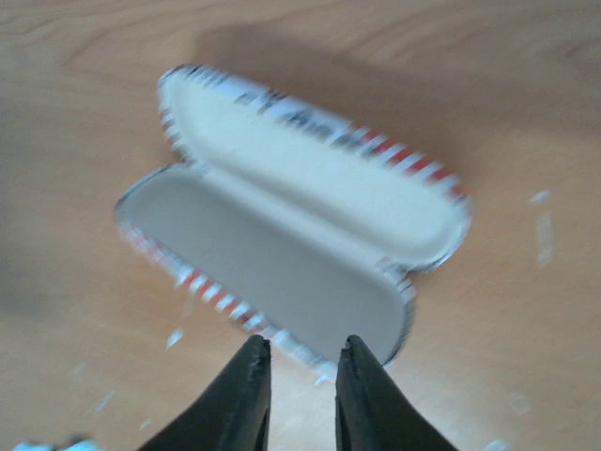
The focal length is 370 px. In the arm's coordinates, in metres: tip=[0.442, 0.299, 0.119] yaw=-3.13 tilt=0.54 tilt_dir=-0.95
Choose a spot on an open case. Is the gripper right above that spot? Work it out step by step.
Open case: at (291, 215)
Spot straight below the gripper: (366, 282)
Error right in the picture: about -0.041 m
Error up in the picture: about 0.032 m
Picture right, in the arm's axes = (cos(yaw), sin(yaw)) = (cos(-3.13), sin(-3.13)) = (-1.000, -0.012)
Picture up, in the arm's axes = (-sin(yaw), cos(yaw)) = (0.012, -1.000)
Move = error right * picture right + error up * picture up = -0.041 * (-1.000, -0.012) + 0.032 * (0.012, -1.000) = (0.041, -0.032) m
New position = tip + move = (0.442, 0.299) + (0.041, -0.032) = (0.483, 0.267) m
Distance to move = sqrt(0.041^2 + (-0.032)^2) = 0.052 m
Lined up (within 0.02 m)? 0.052 >= 0.02, so no
